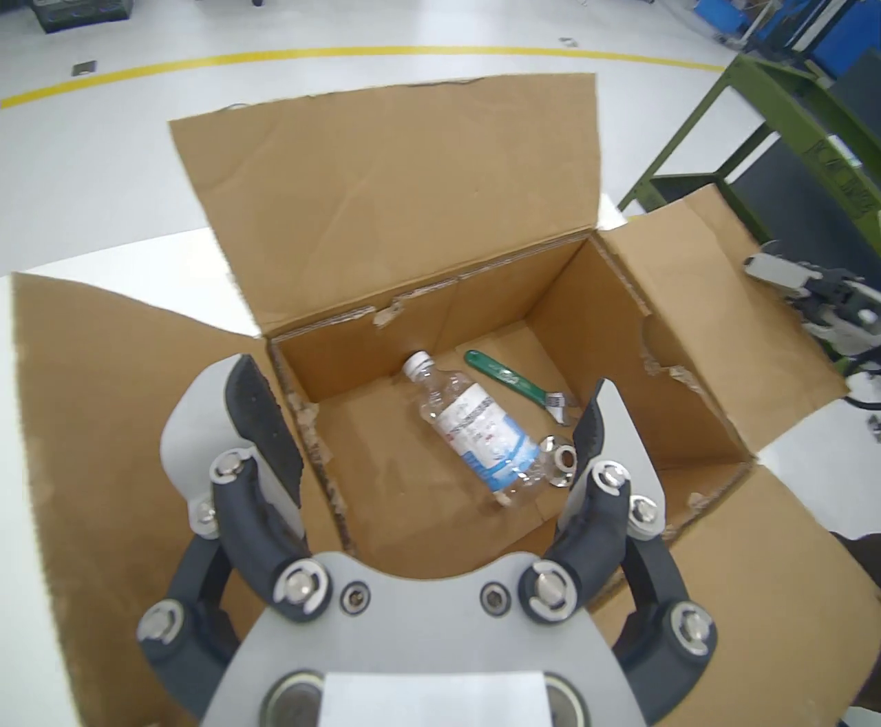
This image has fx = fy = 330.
Figure out the length of the white label seen at 475,425. [m] No need to be exact.
Answer: 0.09 meters
What is the depth value of the white label seen at 475,425 (m)? No need to be exact.
Answer: 0.30 meters
Can you estimate how wide the white label seen at 475,425 actually is (m)? No need to be exact.
Answer: 0.06 meters
distance from camera to the small metal fitting seen at 493,594 (m)? No need to be exact.
Answer: 0.06 meters
